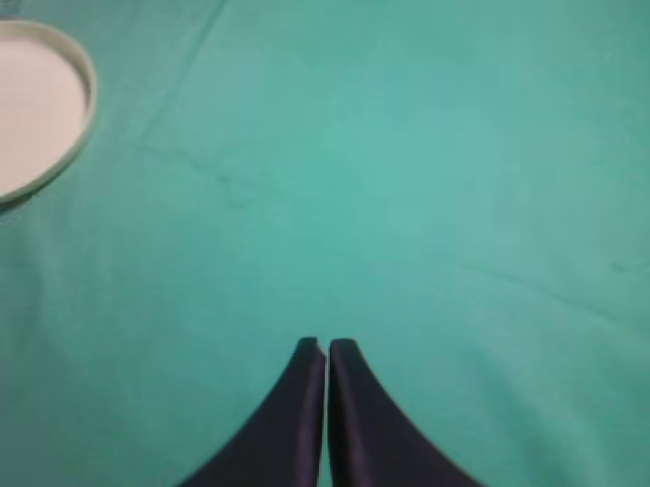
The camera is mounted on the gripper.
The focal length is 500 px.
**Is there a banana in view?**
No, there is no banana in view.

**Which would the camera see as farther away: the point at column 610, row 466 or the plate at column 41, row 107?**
The plate at column 41, row 107.

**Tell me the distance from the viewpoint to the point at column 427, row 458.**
Around 7.0 cm.

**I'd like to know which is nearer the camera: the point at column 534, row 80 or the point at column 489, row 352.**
The point at column 489, row 352.

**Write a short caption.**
A robot gripper hovers over a teal cloth with a pale round dish near the corner.

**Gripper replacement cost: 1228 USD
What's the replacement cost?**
The gripper replacement cost is 1228 USD.

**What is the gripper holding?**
Nothing

